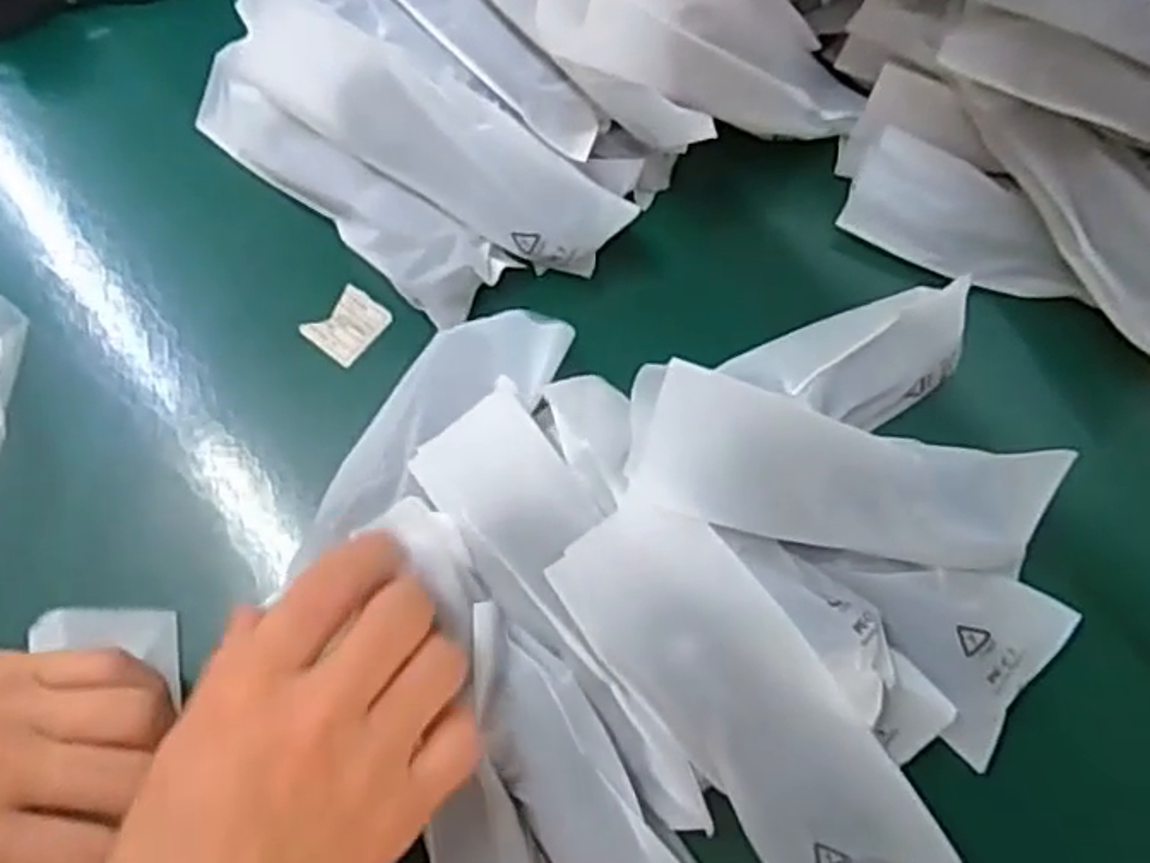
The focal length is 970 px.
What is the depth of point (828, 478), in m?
0.32
